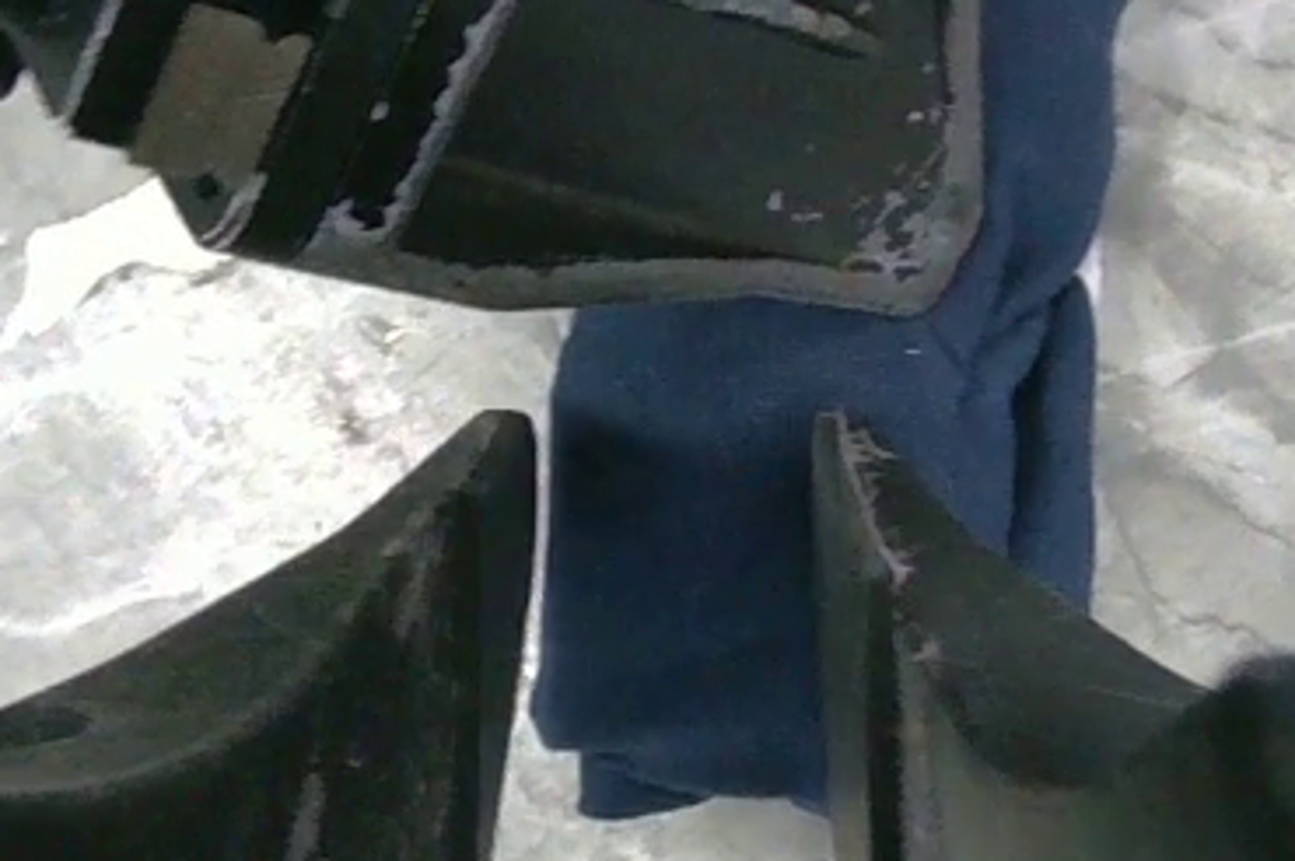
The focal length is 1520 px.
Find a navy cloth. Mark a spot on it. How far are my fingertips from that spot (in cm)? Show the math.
Where the fingertips would meet: at (675, 454), depth ≈ 14.9 cm
Navy cloth: at (691, 383), depth ≈ 14.9 cm
Forward = object depth − fingertip depth = 14.9 − 14.9 = 0.0 cm
Right of the fingertips ≈ 0.1 cm
Down from the fingertips ≈ -0.7 cm
Distance = √(forward² + right² + down²) = √(0.0² + 0.1² + (-0.7)²) = 0.7 cm
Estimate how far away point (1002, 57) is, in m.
0.160
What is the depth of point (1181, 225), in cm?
17.2
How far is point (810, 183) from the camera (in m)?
0.130
